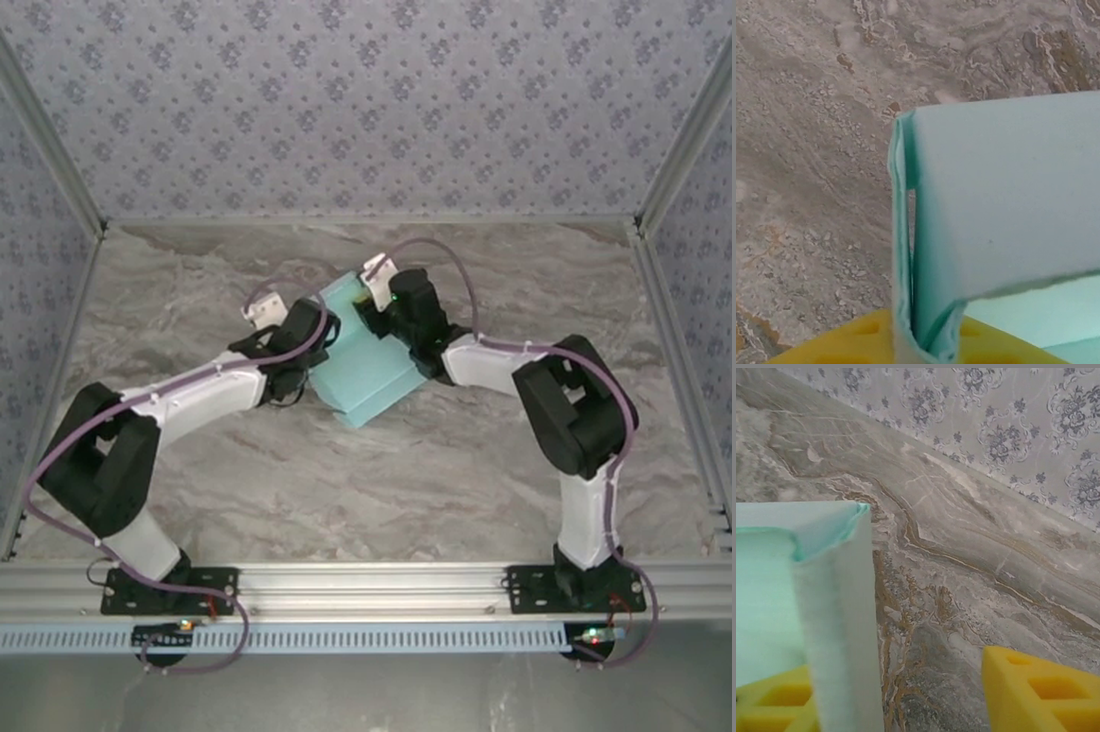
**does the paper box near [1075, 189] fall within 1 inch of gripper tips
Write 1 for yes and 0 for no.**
0

